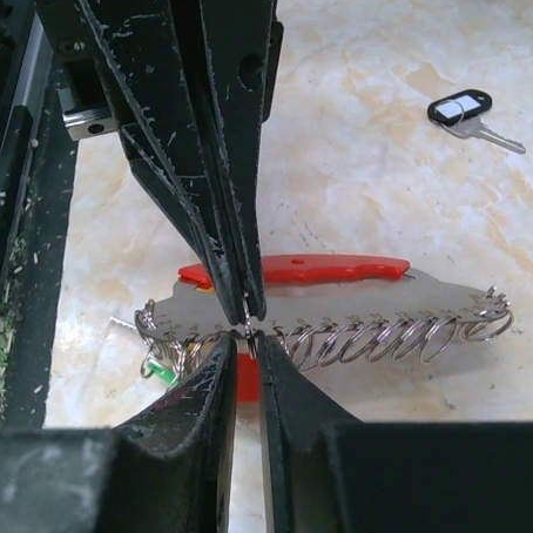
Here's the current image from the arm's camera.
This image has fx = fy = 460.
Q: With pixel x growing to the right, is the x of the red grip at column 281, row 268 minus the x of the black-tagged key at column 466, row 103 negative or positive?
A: negative
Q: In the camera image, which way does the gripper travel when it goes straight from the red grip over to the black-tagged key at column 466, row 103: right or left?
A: right
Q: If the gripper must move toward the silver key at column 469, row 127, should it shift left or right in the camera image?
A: right
